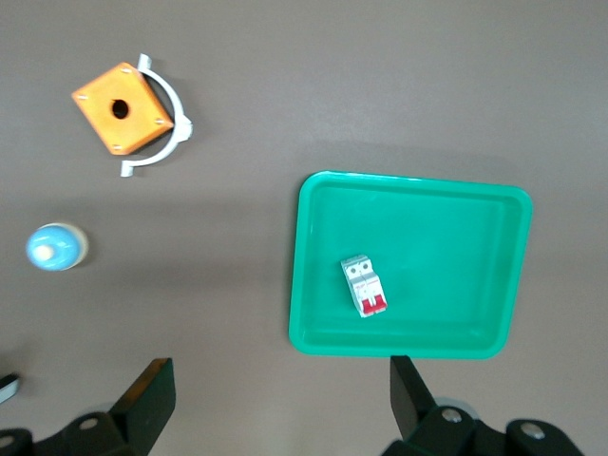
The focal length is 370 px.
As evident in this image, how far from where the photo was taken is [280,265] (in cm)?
52.6

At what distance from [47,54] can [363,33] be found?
0.395 meters

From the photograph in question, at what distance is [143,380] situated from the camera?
0.421 ft

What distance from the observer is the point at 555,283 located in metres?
0.570

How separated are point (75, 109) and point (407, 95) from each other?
431mm

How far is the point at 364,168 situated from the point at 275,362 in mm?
315

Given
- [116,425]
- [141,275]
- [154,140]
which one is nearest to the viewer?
[116,425]

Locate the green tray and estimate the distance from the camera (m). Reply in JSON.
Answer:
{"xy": [456, 229], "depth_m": 0.536}

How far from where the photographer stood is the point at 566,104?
1.690ft

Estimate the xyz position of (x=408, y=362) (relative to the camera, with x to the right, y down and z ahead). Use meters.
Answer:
(0.039, 0.051, 0.140)

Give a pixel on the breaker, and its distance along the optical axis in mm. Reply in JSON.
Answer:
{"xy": [363, 286], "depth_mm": 475}

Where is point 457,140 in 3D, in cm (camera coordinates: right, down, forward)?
(21.1, -12.5, 51.2)

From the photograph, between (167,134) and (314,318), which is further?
(314,318)

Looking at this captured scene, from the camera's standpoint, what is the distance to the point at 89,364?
0.530m

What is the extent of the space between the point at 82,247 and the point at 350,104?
40.1 cm

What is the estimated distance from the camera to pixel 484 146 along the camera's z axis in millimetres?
517

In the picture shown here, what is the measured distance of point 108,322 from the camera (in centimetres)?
52.0

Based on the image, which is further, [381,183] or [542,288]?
[542,288]

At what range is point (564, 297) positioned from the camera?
0.577 metres
